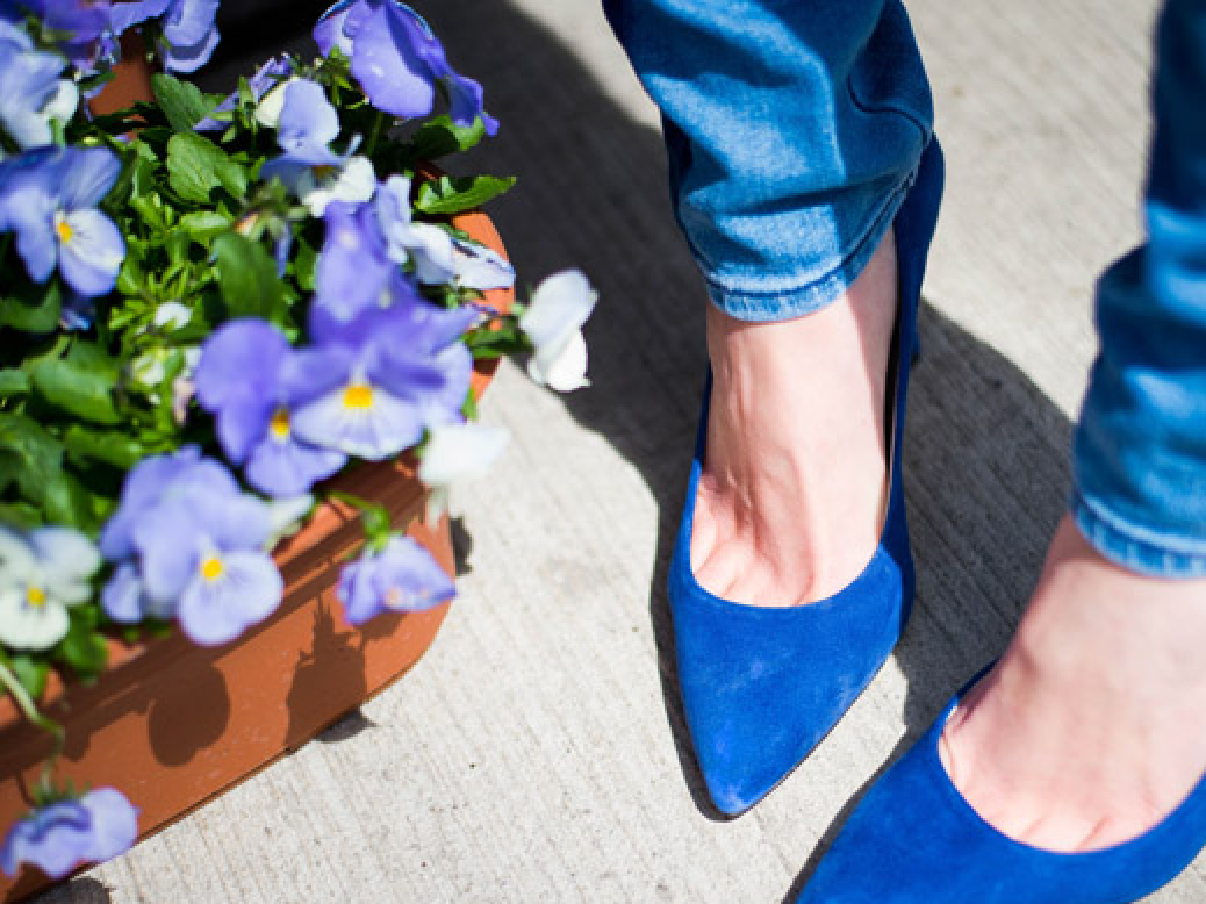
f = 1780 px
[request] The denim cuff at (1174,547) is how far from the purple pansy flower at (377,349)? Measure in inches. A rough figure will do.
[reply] 9 in
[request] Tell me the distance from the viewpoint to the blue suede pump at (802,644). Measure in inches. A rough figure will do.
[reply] 24 in
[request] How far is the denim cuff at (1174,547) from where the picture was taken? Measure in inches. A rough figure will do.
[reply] 19 in
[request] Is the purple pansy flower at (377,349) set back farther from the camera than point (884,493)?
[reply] No
